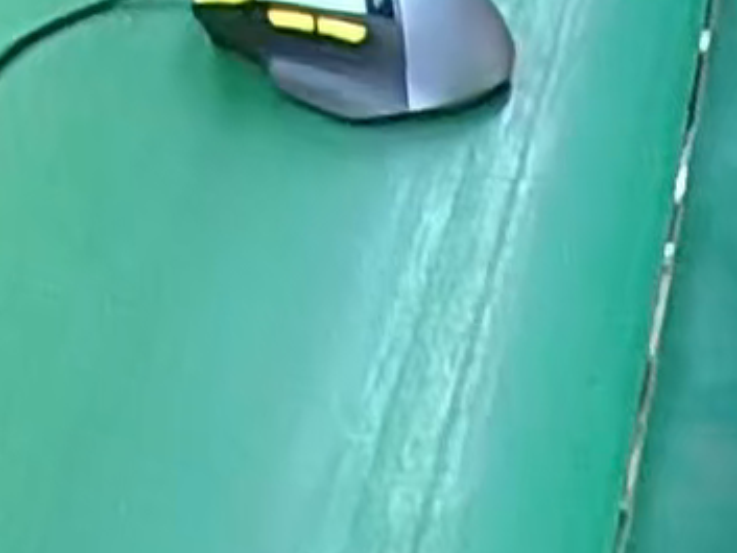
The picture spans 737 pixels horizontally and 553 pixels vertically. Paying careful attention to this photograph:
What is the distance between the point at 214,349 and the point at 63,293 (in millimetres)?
54

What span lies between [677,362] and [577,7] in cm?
17.9

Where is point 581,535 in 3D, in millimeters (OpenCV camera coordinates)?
(61, 74, 439)

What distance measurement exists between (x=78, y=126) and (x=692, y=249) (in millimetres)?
208

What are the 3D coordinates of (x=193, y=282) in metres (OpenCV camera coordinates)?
(-0.054, 0.002, 0.474)

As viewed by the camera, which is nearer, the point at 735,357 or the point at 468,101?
the point at 735,357

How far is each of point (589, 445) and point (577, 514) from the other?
0.025m

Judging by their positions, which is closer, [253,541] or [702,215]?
[253,541]

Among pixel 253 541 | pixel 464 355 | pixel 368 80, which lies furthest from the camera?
pixel 368 80

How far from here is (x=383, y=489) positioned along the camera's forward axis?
0.429 metres

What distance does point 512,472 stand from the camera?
1.454 ft

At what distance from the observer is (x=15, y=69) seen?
1.812ft

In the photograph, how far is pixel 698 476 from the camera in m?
0.437

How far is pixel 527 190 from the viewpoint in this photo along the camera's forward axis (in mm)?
517

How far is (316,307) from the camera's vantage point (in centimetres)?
47.0

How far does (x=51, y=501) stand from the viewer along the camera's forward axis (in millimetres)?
427

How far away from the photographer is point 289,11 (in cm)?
53.0

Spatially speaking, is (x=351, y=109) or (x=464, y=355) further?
(x=351, y=109)

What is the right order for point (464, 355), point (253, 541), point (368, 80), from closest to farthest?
point (253, 541) < point (464, 355) < point (368, 80)

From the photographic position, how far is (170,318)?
0.464m

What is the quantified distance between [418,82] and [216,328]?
0.129 meters

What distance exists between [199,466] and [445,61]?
18.4 cm

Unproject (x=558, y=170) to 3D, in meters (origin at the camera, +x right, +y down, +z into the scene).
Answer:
(0.065, -0.036, 0.530)
